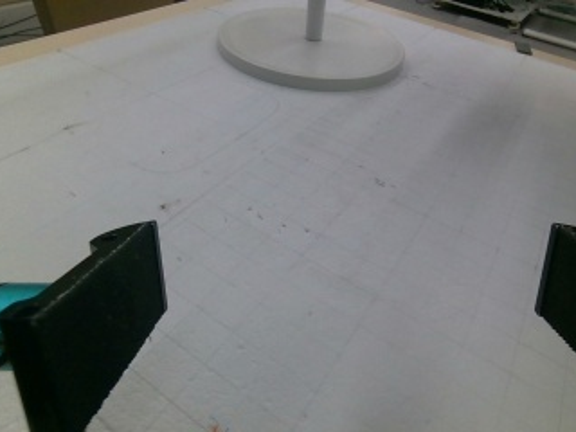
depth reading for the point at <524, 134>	0.34 meters
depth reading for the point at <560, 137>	0.34 meters
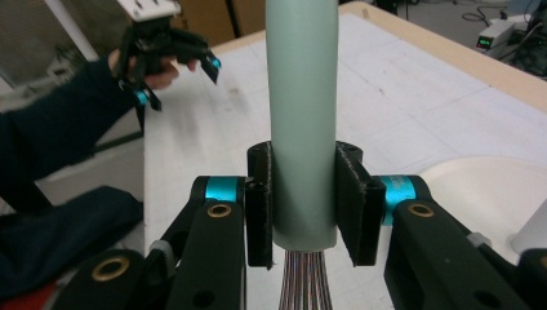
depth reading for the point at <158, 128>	0.47 meters
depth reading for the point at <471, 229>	0.25 meters
